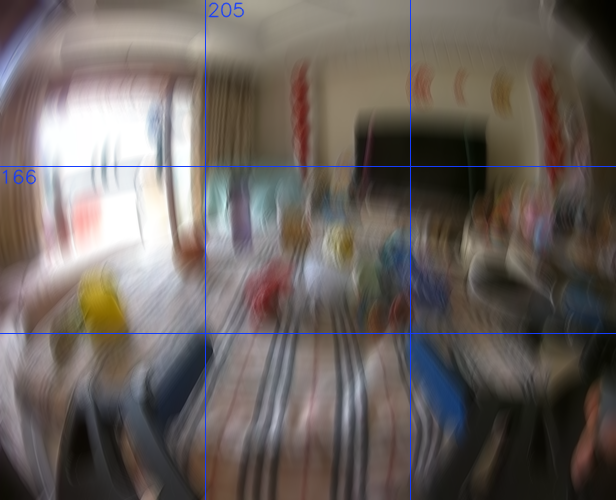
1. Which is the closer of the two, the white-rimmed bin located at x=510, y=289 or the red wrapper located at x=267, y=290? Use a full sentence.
Weighing the white-rimmed bin located at x=510, y=289 against the red wrapper located at x=267, y=290 for camera distance, the nearer is the red wrapper.
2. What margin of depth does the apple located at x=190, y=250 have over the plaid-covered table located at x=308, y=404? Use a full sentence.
Subtracting the depth of the plaid-covered table located at x=308, y=404 from that of the apple located at x=190, y=250 gives 0.319 m.
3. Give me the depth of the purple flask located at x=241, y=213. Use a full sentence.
The purple flask located at x=241, y=213 appears at a camera distance of 0.646 m.
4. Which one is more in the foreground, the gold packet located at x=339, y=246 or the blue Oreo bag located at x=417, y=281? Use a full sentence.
For the gold packet located at x=339, y=246 versus the blue Oreo bag located at x=417, y=281, closer to the camera is the blue Oreo bag.
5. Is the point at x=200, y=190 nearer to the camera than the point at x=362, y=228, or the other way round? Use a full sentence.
Between the point at x=362, y=228 and the point at x=200, y=190, the one more in the foreground is the point at x=362, y=228.
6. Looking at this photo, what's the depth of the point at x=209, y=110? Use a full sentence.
The depth at the point at x=209, y=110 is 2.087 m.
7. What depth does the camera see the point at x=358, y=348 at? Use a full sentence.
In this image, the depth of the point at x=358, y=348 is roughly 0.277 m.
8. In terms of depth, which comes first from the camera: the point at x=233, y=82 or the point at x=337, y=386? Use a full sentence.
Weighing the point at x=233, y=82 against the point at x=337, y=386 for camera distance, the nearer is the point at x=337, y=386.
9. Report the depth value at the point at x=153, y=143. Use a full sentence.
From the viewpoint of this photo, the point at x=153, y=143 is 2.702 m away.
